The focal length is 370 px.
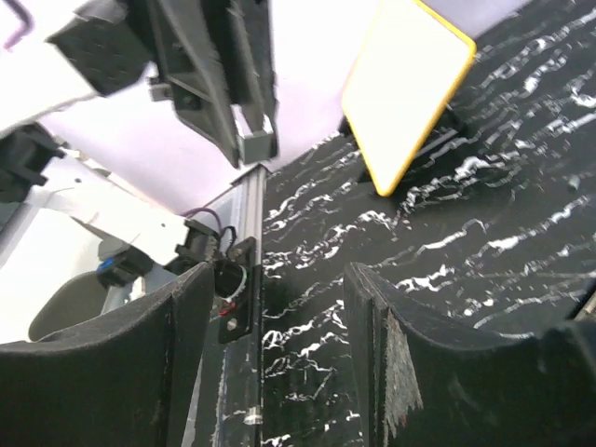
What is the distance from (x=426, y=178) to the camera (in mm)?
505

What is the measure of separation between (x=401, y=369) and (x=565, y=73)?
0.539 meters

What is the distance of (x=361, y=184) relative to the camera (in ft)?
1.919

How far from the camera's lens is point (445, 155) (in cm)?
50.6

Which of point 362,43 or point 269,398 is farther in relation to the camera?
point 362,43

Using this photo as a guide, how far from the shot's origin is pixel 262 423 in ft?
1.504

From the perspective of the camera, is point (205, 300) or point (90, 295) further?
point (90, 295)

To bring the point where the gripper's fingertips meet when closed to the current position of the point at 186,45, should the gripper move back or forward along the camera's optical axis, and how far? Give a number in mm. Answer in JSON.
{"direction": "forward", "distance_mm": 25}

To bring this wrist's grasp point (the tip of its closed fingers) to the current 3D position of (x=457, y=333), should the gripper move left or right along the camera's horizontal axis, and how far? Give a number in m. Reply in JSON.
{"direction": "right", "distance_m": 0.040}

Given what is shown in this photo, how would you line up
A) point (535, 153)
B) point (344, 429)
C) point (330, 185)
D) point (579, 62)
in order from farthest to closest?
1. point (330, 185)
2. point (579, 62)
3. point (535, 153)
4. point (344, 429)

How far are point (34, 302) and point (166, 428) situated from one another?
2543 millimetres

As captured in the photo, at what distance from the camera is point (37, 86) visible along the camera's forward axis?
1.035 feet

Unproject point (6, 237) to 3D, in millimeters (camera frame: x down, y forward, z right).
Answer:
(59, 2139, -1729)

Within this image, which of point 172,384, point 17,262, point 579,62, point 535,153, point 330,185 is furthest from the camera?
point 17,262

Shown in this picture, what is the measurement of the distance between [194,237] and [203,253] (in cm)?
3.0

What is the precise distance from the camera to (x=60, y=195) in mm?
445

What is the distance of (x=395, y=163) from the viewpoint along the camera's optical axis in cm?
48.0

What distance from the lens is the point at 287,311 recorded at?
53.7cm

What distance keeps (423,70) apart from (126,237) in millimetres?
448

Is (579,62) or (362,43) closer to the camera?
(579,62)

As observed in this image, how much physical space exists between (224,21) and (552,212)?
0.360 meters

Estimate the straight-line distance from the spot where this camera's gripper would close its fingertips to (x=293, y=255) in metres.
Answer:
0.448

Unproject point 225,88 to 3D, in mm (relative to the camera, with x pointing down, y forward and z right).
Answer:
(-67, 177, -35)

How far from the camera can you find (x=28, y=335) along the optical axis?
1.208 m

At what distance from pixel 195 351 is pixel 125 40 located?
25.0 centimetres

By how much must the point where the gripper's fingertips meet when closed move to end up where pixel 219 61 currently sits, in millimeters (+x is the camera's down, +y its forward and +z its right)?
(-96, 27, -30)

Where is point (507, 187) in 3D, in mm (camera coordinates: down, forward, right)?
(-45, 420, 242)
